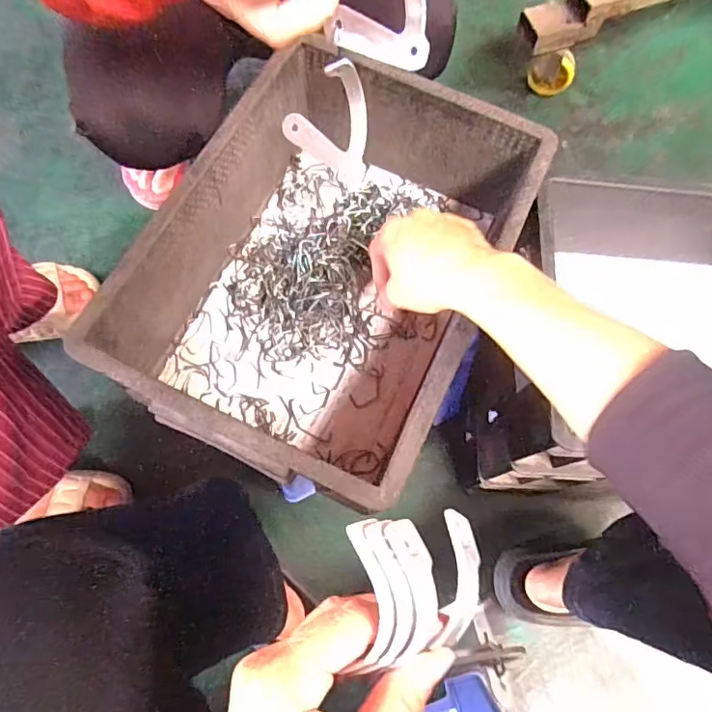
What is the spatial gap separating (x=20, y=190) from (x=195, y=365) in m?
0.579

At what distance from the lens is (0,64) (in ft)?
2.860

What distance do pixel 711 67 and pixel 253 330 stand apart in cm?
97.4

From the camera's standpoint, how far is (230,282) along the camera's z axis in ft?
1.633

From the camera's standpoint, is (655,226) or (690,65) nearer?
(655,226)

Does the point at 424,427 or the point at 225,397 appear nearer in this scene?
the point at 424,427

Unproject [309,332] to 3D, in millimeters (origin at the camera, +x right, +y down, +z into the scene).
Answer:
(-43, -22, 491)

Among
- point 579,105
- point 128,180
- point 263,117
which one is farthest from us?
point 579,105

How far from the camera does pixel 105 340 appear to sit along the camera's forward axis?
383 mm

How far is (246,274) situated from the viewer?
1.639 ft

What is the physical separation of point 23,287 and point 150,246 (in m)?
0.368

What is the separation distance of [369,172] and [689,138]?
0.684 meters

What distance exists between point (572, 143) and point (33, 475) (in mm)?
934

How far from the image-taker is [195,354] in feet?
1.567

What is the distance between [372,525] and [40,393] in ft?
1.596

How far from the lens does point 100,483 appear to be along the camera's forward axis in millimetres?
655

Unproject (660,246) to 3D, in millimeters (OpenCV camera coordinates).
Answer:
(320, -115, 565)

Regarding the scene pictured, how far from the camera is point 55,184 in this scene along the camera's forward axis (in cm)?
83.3

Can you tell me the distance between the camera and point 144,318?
16.18 inches

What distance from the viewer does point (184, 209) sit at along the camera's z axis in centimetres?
41.0

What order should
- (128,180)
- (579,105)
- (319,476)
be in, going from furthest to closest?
(579,105) > (128,180) > (319,476)

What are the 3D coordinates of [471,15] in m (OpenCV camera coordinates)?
(0.207, -0.611, 0.965)

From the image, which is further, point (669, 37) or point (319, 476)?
point (669, 37)
